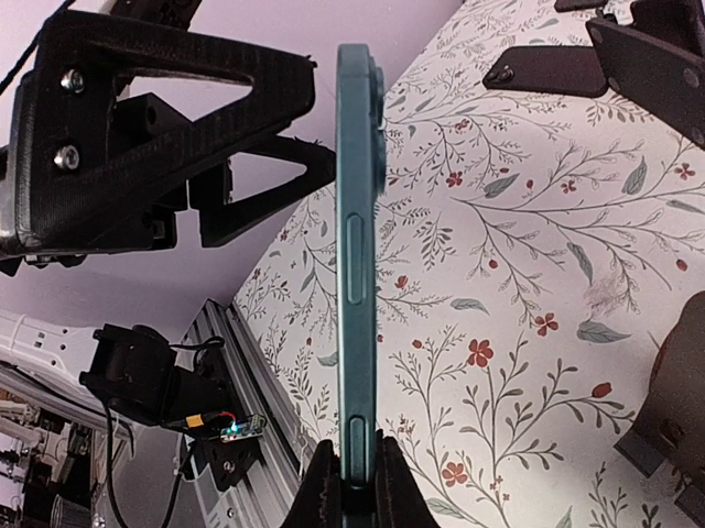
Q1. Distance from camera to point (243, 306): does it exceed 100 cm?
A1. nope

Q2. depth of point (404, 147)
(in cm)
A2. around 40.3 cm

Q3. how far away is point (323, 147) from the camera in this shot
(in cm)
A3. around 17.1 cm

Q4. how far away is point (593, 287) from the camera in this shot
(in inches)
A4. around 7.5 in

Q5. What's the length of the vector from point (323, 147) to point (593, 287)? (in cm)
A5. around 17.1 cm

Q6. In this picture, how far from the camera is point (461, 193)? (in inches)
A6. around 12.1 in

